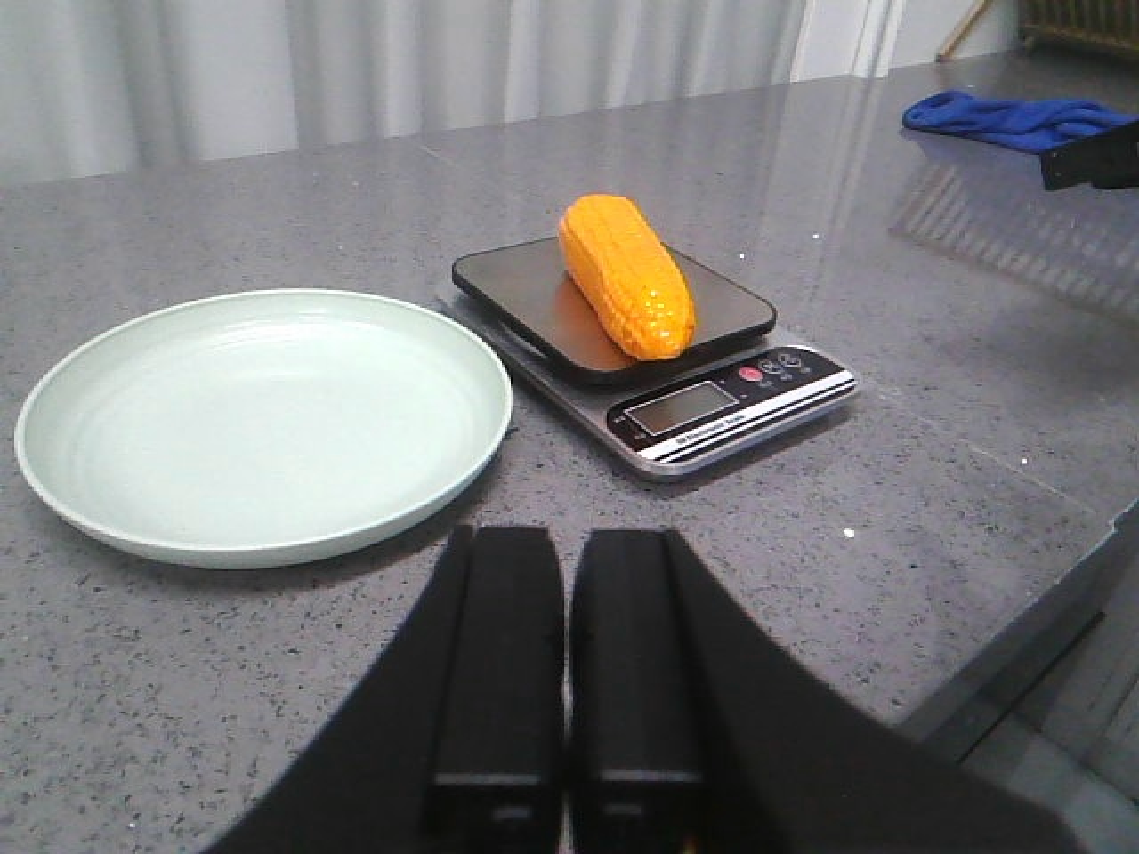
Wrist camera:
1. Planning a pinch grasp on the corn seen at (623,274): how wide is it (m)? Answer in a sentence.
The true width of the corn seen at (623,274) is 0.047 m.
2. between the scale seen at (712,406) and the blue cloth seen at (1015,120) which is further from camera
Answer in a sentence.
Between the scale seen at (712,406) and the blue cloth seen at (1015,120), the greater distance from the camera belongs to the blue cloth.
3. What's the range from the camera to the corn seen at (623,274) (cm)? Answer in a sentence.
The camera is separated from the corn seen at (623,274) by 41.6 cm.
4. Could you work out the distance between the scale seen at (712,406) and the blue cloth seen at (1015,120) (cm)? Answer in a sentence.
The vector from the scale seen at (712,406) to the blue cloth seen at (1015,120) has a length of 73.9 cm.
